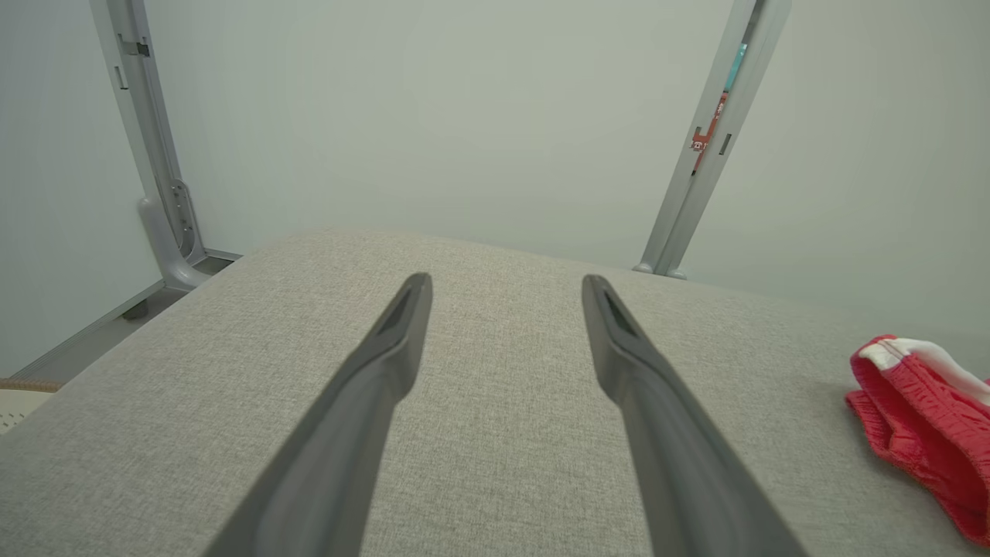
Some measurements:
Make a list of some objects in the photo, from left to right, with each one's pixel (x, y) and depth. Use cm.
- white partition panel: [549, 127]; 64.3 cm
- white partition panel: [857, 173]; 60.9 cm

